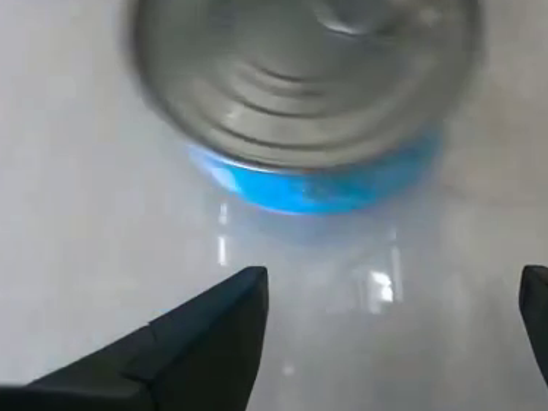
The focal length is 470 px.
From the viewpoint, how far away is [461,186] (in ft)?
0.42

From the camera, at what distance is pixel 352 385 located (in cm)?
11.6

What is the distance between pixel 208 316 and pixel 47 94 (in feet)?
0.35

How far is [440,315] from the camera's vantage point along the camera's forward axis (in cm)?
11.7

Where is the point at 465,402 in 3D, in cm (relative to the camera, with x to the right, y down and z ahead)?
(4.7, 4.9, 11.0)

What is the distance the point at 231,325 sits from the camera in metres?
0.09

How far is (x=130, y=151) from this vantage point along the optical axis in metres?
0.14

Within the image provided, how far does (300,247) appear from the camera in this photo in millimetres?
128

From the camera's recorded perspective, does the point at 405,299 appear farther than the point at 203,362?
Yes

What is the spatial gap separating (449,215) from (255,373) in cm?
6.6

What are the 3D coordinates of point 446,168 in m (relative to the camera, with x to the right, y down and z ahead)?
(0.049, -0.010, 0.129)

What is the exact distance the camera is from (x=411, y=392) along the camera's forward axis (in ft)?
0.37

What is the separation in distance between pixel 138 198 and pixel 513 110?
0.11 m

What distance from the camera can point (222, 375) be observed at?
8.2 centimetres

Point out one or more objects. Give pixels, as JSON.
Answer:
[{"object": "tin", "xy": [306, 65]}]

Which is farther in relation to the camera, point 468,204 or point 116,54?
point 116,54

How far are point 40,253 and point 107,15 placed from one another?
78 millimetres
